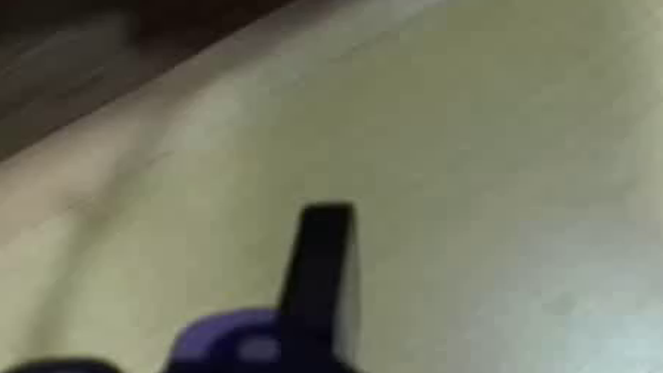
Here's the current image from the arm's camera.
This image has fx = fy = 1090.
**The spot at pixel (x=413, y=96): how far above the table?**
0.0 centimeters

